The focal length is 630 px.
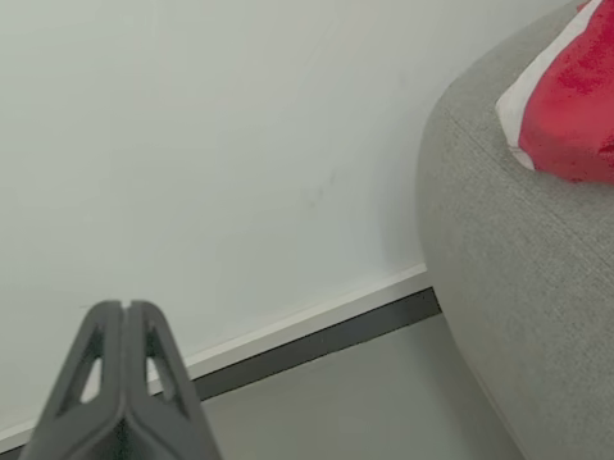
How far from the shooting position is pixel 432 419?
66.1 centimetres

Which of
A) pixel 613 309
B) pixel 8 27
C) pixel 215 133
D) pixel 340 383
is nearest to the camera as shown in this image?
pixel 613 309

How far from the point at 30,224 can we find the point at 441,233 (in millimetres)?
395

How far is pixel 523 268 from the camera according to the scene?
1.177 ft

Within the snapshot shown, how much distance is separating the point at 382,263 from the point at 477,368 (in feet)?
0.76

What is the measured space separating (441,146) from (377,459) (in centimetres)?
33.5

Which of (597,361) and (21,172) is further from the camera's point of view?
(21,172)

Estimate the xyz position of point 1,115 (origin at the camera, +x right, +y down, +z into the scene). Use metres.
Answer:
(-0.279, -0.110, 0.544)

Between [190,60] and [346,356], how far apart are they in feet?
1.27

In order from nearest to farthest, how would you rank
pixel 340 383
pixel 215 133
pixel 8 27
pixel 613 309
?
pixel 613 309 < pixel 8 27 < pixel 215 133 < pixel 340 383

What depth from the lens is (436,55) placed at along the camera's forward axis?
2.013 feet

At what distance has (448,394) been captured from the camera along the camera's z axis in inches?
26.86

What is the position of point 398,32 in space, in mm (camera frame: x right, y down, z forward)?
(73, -169, 595)

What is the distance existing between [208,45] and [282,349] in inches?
14.21

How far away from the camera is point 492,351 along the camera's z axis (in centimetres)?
42.2

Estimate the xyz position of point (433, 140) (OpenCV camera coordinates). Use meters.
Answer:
(0.083, -0.061, 0.477)

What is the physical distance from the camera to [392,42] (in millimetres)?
598

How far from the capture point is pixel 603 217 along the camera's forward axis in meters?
0.33

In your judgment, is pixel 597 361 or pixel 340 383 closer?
pixel 597 361

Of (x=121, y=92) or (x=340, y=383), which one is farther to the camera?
(x=340, y=383)

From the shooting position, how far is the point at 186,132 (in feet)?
1.96

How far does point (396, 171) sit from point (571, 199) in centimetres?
32.6

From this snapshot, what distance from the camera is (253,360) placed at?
749 millimetres
